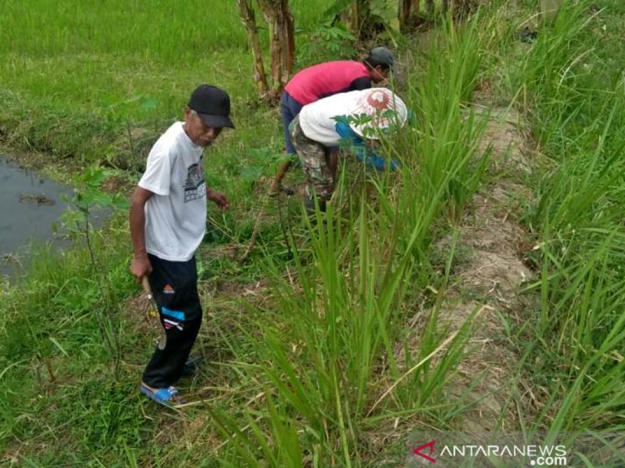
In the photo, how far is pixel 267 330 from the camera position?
1893mm

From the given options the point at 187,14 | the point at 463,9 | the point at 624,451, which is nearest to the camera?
the point at 624,451

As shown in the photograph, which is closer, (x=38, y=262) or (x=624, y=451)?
(x=624, y=451)

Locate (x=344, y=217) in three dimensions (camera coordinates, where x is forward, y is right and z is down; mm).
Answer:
(3209, 157, -83)

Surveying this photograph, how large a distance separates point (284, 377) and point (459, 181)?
47.4 inches

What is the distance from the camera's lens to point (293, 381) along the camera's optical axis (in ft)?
5.79

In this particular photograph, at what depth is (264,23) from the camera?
8.76m

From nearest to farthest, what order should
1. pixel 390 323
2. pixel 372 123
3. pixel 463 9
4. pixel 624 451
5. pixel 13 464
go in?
pixel 624 451, pixel 390 323, pixel 13 464, pixel 372 123, pixel 463 9

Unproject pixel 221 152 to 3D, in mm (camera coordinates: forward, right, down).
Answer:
(5260, -744, -669)

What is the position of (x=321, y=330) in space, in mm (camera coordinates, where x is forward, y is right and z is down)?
(2042, 30, 307)

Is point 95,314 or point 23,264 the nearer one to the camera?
point 95,314

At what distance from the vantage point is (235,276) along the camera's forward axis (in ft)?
11.5

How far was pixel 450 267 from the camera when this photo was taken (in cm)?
248

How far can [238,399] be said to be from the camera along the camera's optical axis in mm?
2378

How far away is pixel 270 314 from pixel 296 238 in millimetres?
1109

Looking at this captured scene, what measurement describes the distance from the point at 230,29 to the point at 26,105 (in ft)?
9.78

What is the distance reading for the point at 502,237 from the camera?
109 inches

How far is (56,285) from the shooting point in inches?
146

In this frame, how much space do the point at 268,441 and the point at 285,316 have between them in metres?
0.44

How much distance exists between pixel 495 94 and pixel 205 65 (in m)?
4.20

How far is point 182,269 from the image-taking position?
2.63 m

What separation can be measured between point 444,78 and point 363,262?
1.99 m

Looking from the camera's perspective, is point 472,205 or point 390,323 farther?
point 472,205
